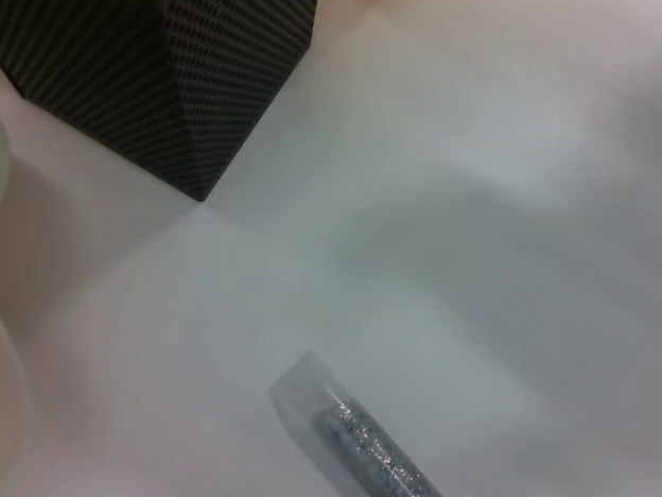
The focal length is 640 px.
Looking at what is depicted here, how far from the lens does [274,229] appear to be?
0.699 ft

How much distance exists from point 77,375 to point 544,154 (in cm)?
17.2

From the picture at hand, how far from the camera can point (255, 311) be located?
20.4cm

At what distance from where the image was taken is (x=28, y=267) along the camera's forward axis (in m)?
0.200

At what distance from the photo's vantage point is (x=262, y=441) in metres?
0.193

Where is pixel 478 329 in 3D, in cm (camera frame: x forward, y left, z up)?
(21.1, -4.8, -2.6)

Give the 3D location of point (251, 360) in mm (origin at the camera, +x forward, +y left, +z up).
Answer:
(200, 24, -35)

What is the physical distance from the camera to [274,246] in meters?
0.211

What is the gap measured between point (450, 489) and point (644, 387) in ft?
0.239

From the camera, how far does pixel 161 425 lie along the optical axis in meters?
0.191

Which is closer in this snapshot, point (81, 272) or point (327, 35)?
point (81, 272)

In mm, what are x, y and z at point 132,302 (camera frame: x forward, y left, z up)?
(201, 62, -17)

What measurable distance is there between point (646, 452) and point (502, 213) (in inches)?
3.47

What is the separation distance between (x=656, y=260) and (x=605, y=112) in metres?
0.058

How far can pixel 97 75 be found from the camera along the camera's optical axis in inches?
6.27

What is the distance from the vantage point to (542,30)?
24.8 centimetres

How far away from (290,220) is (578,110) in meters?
0.115

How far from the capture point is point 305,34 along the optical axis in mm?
216

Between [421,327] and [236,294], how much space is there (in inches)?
2.39

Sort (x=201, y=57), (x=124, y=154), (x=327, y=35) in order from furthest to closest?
1. (x=327, y=35)
2. (x=124, y=154)
3. (x=201, y=57)

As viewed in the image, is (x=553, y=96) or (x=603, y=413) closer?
(x=603, y=413)

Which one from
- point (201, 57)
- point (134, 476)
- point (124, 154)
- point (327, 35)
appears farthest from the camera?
point (327, 35)

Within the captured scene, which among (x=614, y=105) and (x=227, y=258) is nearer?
(x=227, y=258)
